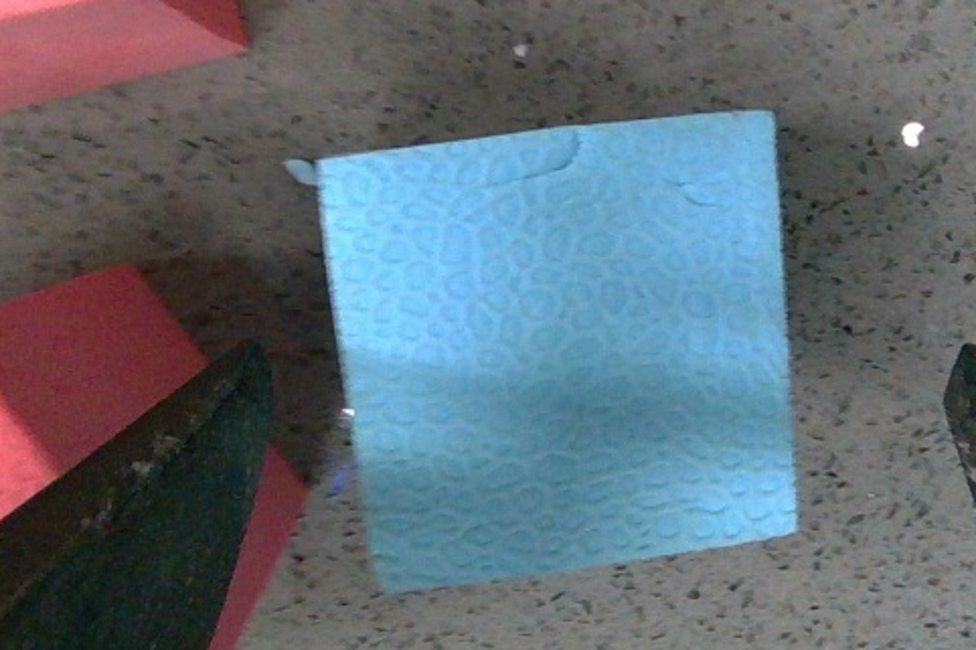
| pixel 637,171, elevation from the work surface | 6 cm |
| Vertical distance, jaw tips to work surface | 6 cm |
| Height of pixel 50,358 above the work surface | 4 cm |
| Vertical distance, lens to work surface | 16 cm |
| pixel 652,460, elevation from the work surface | 6 cm |
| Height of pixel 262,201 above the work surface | 0 cm |
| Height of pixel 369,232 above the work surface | 6 cm |
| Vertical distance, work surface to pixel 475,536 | 6 cm |
